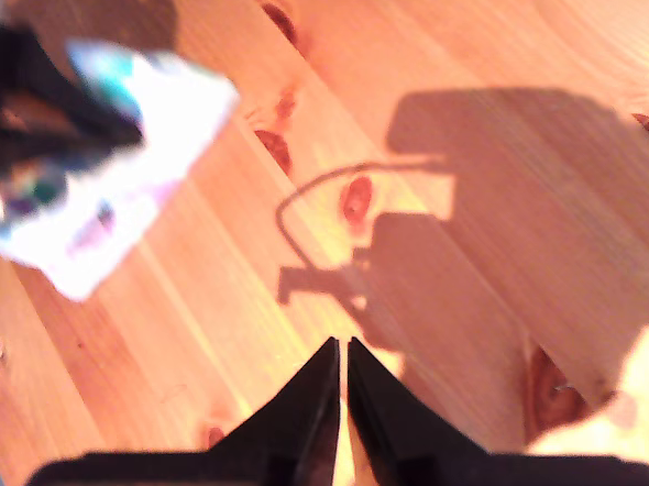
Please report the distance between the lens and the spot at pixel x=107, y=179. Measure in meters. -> The camera is 0.298 meters from the spot at pixel x=107, y=179.
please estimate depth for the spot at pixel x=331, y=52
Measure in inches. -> Somewhere near 10.7 inches.
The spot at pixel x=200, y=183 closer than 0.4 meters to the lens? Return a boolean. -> True
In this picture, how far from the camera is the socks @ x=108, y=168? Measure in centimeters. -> The socks @ x=108, y=168 sits about 29.7 centimeters away.
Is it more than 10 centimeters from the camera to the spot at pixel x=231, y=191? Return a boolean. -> True
